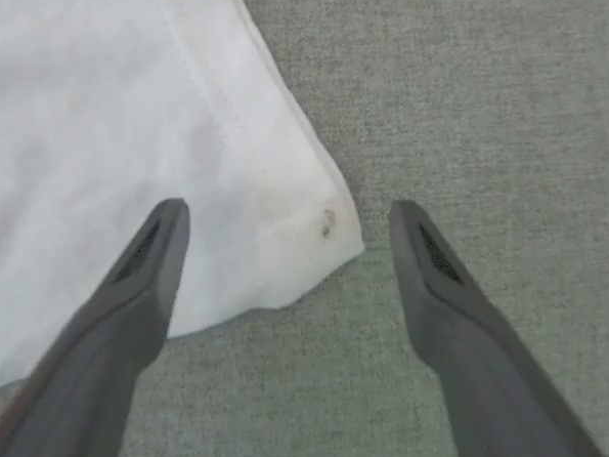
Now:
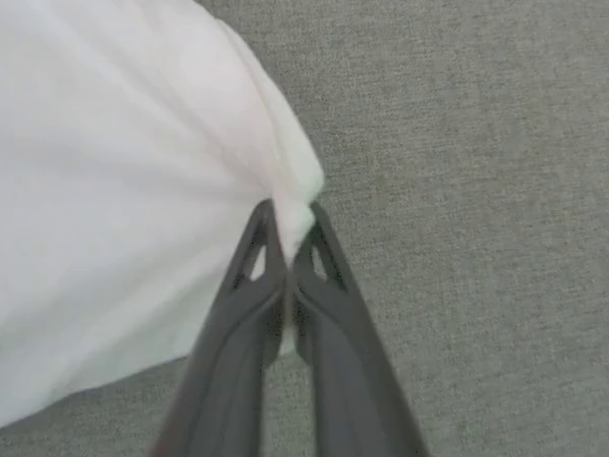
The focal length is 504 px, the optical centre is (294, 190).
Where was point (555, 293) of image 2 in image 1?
out of view
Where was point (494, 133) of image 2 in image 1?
out of view
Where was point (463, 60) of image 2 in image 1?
out of view
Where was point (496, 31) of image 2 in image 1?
out of view
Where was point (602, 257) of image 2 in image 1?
out of view
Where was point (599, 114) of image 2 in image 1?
out of view
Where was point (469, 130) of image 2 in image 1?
out of view
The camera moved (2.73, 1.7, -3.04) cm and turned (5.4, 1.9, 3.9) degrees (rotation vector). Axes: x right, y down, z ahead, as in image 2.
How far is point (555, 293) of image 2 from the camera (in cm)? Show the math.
Match in image 1: out of view, so can't triangulate
Depth ~ 16.2 cm
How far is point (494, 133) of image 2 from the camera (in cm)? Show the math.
Match in image 1: out of view, so can't triangulate
Depth ~ 17.0 cm
